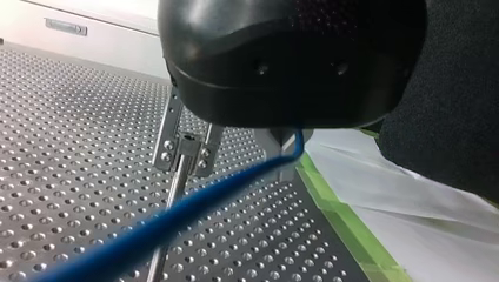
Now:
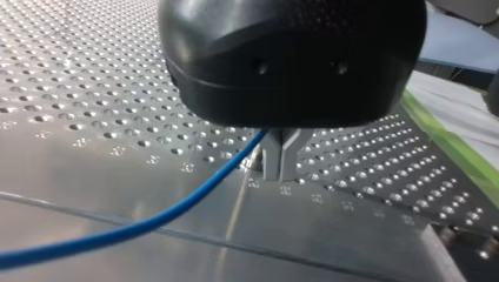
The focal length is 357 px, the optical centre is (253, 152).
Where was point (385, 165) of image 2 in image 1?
[280, 271]
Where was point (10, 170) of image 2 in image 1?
out of view
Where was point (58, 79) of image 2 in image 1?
out of view
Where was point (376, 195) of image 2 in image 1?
out of view
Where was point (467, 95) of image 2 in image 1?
[362, 143]
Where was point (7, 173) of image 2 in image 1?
out of view
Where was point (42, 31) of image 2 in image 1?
out of view
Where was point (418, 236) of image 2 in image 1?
out of view
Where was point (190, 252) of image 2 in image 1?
out of view
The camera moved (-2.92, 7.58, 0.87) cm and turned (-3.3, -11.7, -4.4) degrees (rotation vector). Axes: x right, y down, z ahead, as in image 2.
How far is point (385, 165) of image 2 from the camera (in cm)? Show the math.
Match in image 1: (280, 271)
Lens distortion: small
Corrected for the turn = (280, 271) rotated by (3.3, 11.7, 4.4) degrees = (346, 257)
Shift in y = 257 - 165 = 92 px
Pixels from centre = 257 - 152 = 105 px
Depth = (focal length * move down - pixels from centre * move ahead) / shift = (357 * 7.58 - 105 * 0.87) / 92 = (2706.06 - 91.35) / 92 = 2614.71 / 92 = 28.4 cm
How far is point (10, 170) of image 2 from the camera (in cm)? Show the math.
Match in image 1: out of view, so can't triangulate
Depth ≈ 16.4 cm
